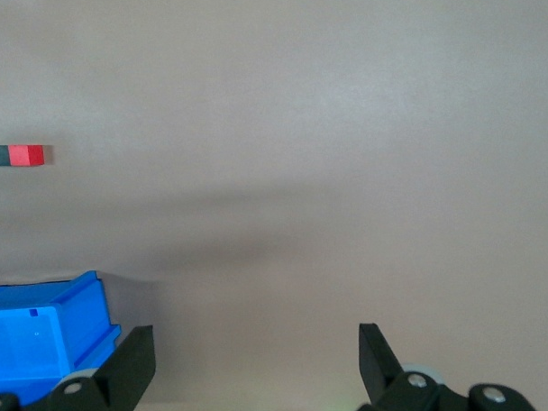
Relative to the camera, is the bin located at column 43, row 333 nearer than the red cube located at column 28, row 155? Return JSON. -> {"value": false}
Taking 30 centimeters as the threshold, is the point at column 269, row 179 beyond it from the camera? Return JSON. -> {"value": true}
